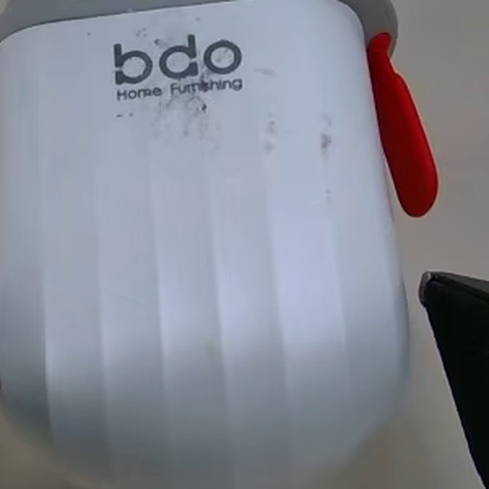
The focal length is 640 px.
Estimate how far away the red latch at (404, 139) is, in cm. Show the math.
Actual size ≈ 3.1 cm
Edges: (375, 37), (426, 214)
Apparent size = √((426 − 375)² + (214 − 37)²) = 184 px
Depth = focal length × actual size ÷ apparent size = 640 × 3.1 ÷ 184 = 10.8 cm
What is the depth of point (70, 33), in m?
0.095
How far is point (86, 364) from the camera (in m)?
0.081
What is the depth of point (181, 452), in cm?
8.1
